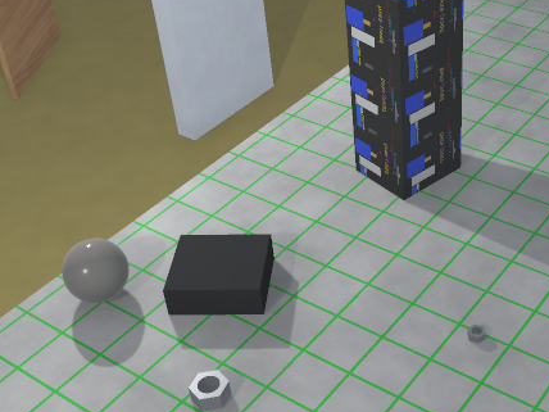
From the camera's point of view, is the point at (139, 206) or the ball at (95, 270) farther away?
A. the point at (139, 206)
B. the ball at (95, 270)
A
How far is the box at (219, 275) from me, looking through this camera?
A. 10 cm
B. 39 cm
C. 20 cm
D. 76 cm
D
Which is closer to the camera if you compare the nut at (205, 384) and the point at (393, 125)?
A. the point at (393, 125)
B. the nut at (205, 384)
B
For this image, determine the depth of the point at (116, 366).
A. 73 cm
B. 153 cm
A
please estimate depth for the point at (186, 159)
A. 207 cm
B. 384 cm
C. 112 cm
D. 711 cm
A
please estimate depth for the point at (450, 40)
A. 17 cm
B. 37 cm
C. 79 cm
C
